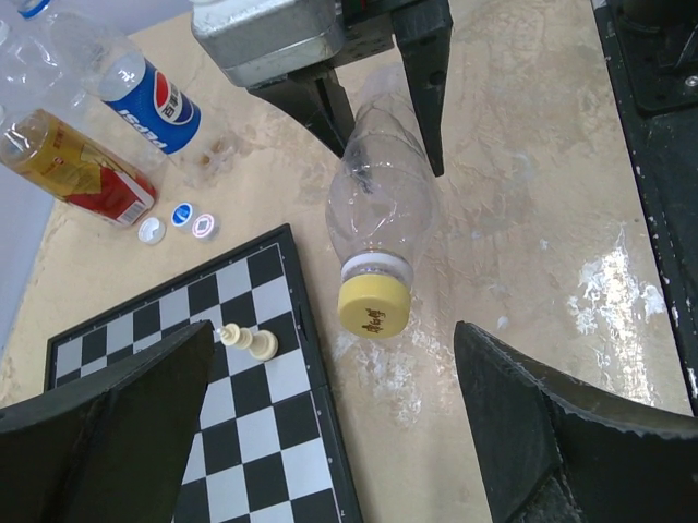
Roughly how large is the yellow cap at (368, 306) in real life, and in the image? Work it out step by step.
True size ≈ 2.9 cm
Edges: (338, 306), (409, 306)
Size in pixels = 409 - 338 = 71 px
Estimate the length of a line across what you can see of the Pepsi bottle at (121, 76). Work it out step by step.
True size ≈ 5.3 cm
Edges: (101, 99), (141, 55)
Size in pixels = sqrt((141 - 101)^2 + (99 - 55)^2) = 59 px
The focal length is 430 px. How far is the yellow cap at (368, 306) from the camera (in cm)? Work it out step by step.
Depth = focal length * true size / size in pixels = 430 * 2.9 / 71 = 17.6 cm
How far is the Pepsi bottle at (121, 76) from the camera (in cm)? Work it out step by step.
Depth = focal length * true size / size in pixels = 430 * 5.3 / 59 = 38.6 cm
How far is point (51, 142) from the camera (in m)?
0.409
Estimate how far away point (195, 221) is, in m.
0.466
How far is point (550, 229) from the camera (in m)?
0.335
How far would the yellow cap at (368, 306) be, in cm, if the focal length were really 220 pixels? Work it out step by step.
Depth = focal length * true size / size in pixels = 220 * 2.9 / 71 = 9.0 cm
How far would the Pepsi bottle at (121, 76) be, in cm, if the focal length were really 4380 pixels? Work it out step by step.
Depth = focal length * true size / size in pixels = 4380 * 5.3 / 59 = 393.5 cm
